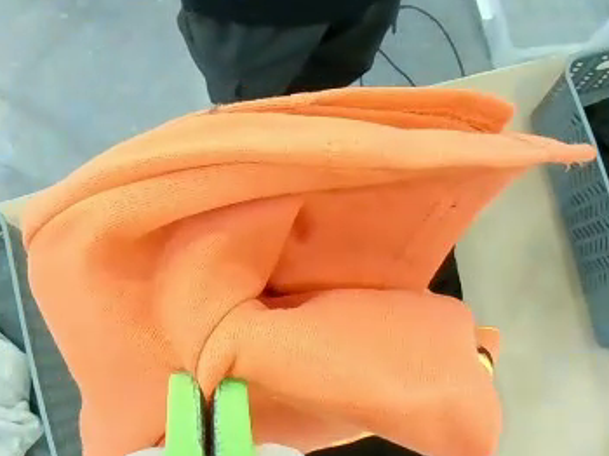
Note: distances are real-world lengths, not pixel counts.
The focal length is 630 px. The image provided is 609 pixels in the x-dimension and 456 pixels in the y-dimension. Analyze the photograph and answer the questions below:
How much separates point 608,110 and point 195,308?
2.040 feet

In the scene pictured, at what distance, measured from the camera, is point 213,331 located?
0.141 metres

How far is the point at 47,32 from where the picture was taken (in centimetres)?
158.9

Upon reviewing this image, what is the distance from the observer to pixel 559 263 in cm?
65.1

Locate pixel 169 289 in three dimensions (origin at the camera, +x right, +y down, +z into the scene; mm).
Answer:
(-31, 14, 143)

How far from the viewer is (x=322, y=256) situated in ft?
0.534

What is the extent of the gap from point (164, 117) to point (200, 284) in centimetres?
148.6

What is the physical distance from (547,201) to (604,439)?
0.272m

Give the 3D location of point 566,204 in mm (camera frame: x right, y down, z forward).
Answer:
(285, -24, 643)

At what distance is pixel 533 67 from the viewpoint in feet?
2.264

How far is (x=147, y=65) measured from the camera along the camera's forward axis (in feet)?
5.191

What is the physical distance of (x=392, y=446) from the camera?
57.8cm

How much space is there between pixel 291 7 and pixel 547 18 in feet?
3.991

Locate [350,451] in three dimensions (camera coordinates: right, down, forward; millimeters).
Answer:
(48, 212, 578)

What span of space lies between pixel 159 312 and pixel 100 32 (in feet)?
5.367

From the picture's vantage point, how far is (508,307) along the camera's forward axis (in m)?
0.642

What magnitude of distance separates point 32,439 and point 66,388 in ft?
0.215

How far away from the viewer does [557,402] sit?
2.061ft
